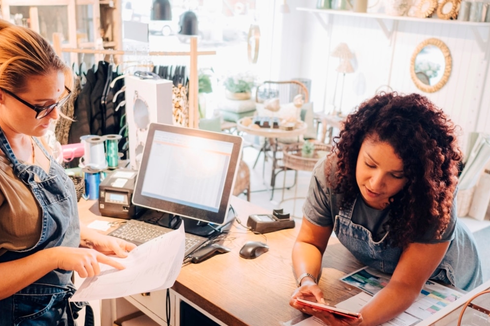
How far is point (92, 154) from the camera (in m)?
2.30
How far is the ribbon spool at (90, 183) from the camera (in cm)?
223.0
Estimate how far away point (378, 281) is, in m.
1.53
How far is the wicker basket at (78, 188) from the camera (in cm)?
224.2
